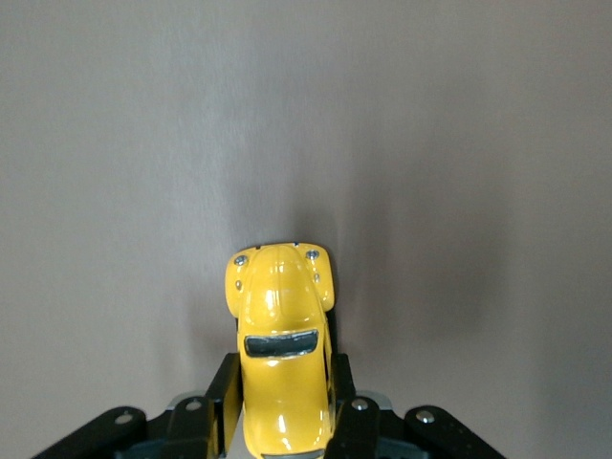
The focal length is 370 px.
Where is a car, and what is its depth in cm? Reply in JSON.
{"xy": [280, 306], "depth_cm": 14.6}
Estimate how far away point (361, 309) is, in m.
0.176
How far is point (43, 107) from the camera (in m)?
0.166
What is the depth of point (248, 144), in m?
0.168
